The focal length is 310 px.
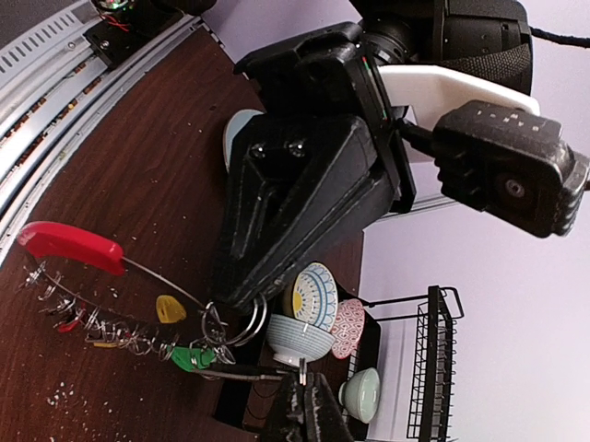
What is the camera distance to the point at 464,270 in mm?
685

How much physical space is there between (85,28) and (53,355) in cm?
38.8

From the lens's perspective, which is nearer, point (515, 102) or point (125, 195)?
point (515, 102)

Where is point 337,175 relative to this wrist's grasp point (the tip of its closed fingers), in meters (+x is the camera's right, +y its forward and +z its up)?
(0.012, 0.015, 0.069)

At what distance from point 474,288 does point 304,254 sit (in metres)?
0.690

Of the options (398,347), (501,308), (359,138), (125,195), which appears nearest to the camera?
(359,138)

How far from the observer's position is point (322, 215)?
0.358 feet

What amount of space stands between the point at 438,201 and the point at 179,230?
2.339 feet

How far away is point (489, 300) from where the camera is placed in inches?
23.87

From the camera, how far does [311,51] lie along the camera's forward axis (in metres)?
0.105

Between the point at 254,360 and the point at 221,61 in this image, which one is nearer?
the point at 254,360

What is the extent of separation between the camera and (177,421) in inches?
12.09

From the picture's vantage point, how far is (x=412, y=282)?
2.456 feet

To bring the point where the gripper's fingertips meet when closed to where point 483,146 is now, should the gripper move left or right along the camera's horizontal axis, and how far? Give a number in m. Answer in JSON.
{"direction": "right", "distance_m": 0.054}

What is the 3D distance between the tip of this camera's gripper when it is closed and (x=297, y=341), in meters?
0.327

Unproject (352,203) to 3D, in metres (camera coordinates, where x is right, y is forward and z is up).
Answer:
(0.020, 0.119, 0.005)

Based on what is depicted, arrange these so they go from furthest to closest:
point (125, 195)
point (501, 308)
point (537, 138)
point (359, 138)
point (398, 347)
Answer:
point (398, 347), point (501, 308), point (125, 195), point (359, 138), point (537, 138)

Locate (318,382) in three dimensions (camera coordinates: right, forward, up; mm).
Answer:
(6, 82, -48)

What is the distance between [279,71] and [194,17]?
50.9cm

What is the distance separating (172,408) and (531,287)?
727 mm

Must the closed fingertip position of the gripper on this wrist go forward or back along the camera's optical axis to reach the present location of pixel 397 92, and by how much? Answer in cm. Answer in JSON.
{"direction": "forward", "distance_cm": 2.4}

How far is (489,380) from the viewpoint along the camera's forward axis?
0.502 metres

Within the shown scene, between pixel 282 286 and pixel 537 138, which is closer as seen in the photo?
pixel 537 138

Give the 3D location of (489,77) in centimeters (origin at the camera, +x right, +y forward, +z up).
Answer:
(9.8, 13.0, 7.2)

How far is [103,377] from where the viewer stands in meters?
0.253

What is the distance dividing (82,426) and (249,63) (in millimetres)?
353

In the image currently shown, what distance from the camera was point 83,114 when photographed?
28.9cm
